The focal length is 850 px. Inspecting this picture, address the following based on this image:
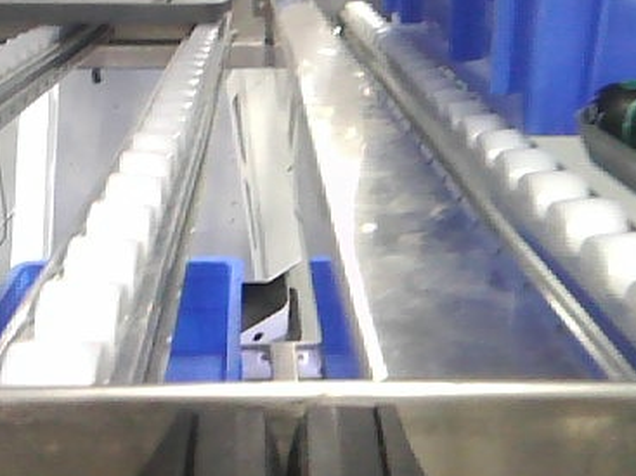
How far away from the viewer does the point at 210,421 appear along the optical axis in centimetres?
10.2

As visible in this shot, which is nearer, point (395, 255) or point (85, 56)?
point (395, 255)

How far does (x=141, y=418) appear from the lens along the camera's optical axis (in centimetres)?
13.6

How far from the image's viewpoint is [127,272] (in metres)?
0.28

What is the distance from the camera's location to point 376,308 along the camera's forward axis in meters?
0.25

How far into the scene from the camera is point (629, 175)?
351mm

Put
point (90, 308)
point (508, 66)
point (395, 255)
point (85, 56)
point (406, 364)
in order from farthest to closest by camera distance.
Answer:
point (85, 56) → point (508, 66) → point (395, 255) → point (90, 308) → point (406, 364)

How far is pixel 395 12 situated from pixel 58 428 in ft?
2.23

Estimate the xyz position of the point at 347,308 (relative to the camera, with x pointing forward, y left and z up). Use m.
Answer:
(0.255, -0.009, -0.021)

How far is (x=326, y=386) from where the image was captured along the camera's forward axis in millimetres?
156

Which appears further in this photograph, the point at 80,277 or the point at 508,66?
the point at 508,66

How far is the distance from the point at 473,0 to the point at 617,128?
213 mm

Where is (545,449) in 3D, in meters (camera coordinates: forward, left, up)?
(0.150, -0.039, -0.037)

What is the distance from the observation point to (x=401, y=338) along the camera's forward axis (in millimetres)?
229

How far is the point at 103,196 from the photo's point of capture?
1.136 feet

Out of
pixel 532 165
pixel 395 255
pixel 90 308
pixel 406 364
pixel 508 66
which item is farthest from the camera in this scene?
pixel 508 66

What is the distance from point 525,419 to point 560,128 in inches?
10.90

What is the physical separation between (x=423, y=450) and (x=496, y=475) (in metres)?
0.01

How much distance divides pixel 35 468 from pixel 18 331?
112 millimetres

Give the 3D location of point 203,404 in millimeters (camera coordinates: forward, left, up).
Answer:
(152, 21, -30)

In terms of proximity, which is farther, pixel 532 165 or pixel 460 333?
pixel 532 165

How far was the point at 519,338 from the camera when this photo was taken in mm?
240

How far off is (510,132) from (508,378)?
0.27m
